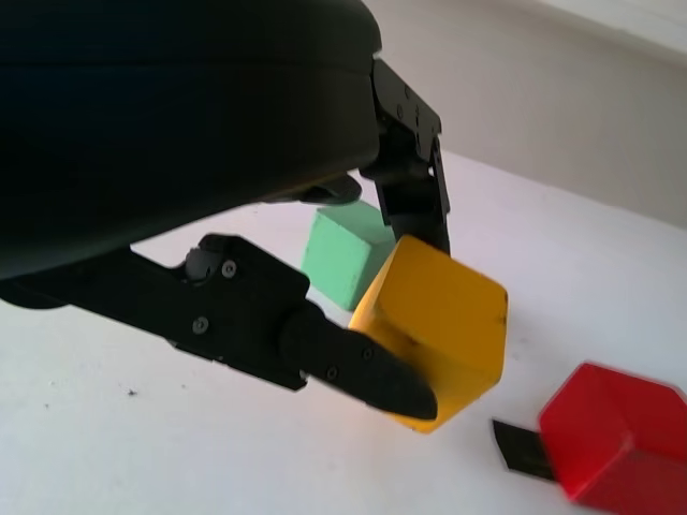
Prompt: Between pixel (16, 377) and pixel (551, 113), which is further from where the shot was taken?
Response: Pixel (551, 113)

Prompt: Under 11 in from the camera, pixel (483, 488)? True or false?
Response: True

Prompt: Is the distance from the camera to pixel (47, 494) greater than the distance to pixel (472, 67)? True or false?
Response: False

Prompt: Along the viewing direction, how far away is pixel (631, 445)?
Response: 6.2 in

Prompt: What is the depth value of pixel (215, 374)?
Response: 7.4 in

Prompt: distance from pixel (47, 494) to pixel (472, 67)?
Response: 22.1 in

